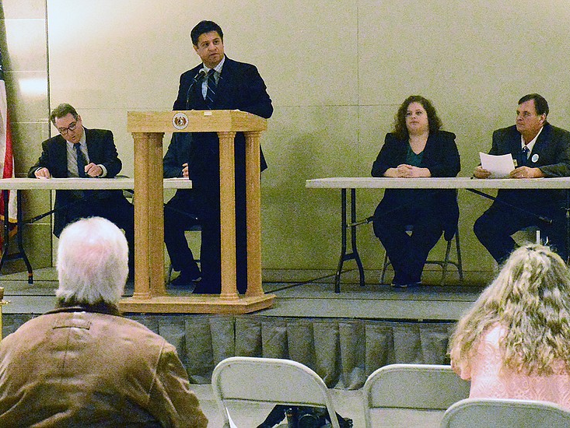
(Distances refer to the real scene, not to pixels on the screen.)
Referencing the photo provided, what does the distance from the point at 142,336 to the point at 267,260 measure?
1003 cm

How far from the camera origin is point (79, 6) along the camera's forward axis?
1471 cm

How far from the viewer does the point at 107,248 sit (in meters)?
4.43

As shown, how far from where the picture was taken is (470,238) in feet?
45.2

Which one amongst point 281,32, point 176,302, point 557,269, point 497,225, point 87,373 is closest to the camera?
point 87,373

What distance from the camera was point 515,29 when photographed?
13382 millimetres

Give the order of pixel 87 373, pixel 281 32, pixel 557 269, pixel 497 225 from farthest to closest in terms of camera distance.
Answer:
pixel 281 32
pixel 497 225
pixel 557 269
pixel 87 373

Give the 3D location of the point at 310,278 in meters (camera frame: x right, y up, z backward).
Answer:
(0.19, -0.46, -12.77)

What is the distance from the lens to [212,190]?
10077 mm

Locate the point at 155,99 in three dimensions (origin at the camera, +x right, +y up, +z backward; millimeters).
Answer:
(-1068, 943, -14535)

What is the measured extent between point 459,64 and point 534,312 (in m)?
8.69

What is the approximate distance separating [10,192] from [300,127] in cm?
235

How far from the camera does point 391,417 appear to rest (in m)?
8.41

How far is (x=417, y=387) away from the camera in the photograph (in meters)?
5.48

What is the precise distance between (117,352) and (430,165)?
7.43 m

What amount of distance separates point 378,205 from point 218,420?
4681 millimetres

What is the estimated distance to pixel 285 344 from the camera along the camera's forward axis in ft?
29.9

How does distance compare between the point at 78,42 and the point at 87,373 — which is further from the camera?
the point at 78,42

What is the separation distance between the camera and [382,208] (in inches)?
462

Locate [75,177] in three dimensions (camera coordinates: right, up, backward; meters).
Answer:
(-1.48, 0.26, -12.46)

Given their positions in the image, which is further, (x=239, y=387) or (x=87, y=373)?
(x=239, y=387)

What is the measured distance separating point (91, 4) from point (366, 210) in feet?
9.54

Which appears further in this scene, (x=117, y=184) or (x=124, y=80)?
(x=124, y=80)
